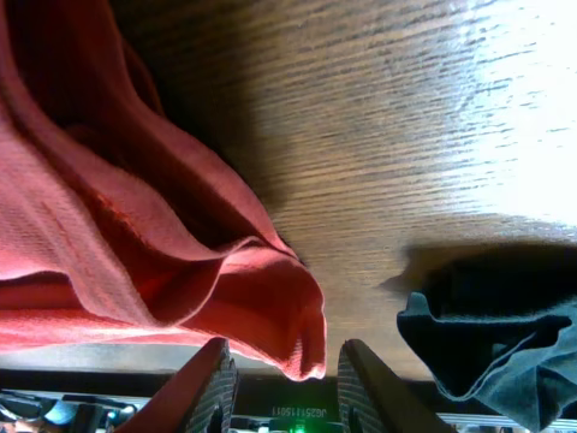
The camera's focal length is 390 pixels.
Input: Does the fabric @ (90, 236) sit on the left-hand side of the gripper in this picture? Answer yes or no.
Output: yes
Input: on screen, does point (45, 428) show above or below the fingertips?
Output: below
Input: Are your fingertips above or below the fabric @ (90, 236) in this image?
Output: below
